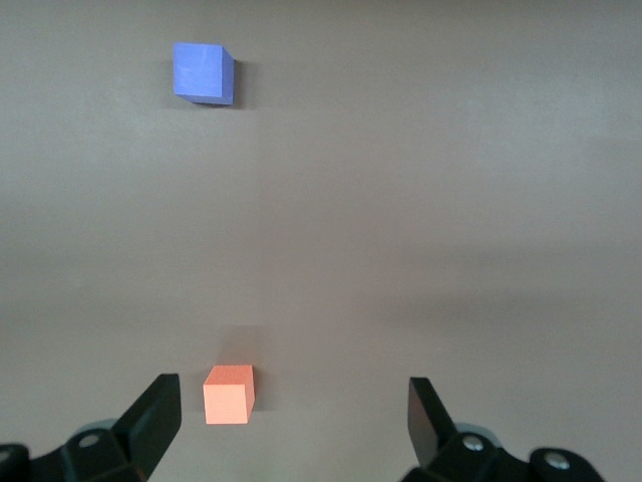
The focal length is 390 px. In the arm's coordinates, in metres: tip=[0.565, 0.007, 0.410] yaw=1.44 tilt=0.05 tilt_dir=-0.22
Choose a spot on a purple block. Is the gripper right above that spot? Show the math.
Purple block: pixel (203, 73)
Spot straight below the gripper: (314, 237)
Error right in the picture ≈ -0.130 m
Error up in the picture ≈ 0.214 m
Picture right, in the arm's axes = (cos(yaw), sin(yaw)) = (cos(1.44), sin(1.44)) = (0.130, 0.991)
Picture up, in the arm's axes = (-sin(yaw), cos(yaw)) = (-0.991, 0.130)
Move = error right · picture right + error up · picture up = -0.130 · (0.130, 0.991) + 0.214 · (-0.991, 0.130) = (-0.229, -0.101) m
New position = tip + move = (0.565, 0.007) + (-0.229, -0.101) = (0.336, -0.094) m
Length of the move = √((-0.229)² + (-0.101)²) = 0.250 m
Lined up (within 0.02 m)? 0.250 ≥ 0.02, so no
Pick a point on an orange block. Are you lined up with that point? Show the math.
Orange block: pixel (229, 394)
Spot straight below the gripper: (314, 237)
Error right in the picture ≈ -0.125 m
Error up in the picture ≈ -0.216 m
Picture right, in the arm's axes = (cos(yaw), sin(yaw)) = (cos(1.44), sin(1.44)) = (0.130, 0.991)
Picture up, in the arm's axes = (-sin(yaw), cos(yaw)) = (-0.991, 0.130)
Move = error right · picture right + error up · picture up = -0.125 · (0.130, 0.991) + (-0.216) · (-0.991, 0.130) = (0.198, -0.152) m
New position = tip + move = (0.565, 0.007) + (0.198, -0.152) = (0.763, -0.145) m
Length of the move = √(0.198² + (-0.152)²) = 0.250 m
Lined up (within 0.02 m)? 0.250 ≥ 0.02, so no
